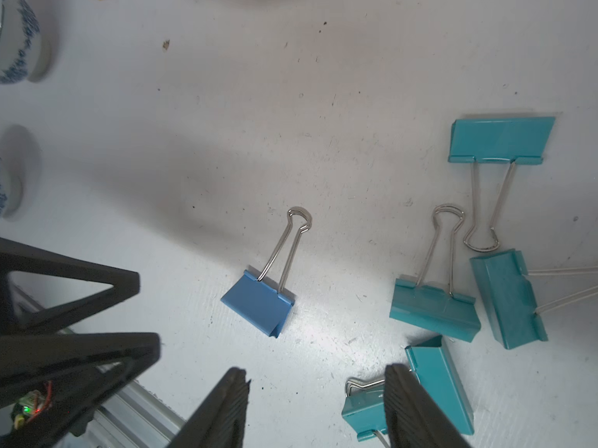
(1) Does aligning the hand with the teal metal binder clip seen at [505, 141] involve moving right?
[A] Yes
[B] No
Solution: [A] Yes
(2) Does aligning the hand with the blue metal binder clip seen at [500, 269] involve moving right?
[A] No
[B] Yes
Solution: [B] Yes
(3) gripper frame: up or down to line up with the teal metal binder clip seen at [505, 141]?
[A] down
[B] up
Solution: [B] up
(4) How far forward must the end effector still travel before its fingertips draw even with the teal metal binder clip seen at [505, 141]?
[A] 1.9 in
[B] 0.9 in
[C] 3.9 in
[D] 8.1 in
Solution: [C] 3.9 in
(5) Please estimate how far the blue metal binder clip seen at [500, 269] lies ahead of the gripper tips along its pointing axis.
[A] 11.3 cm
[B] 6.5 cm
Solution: [B] 6.5 cm
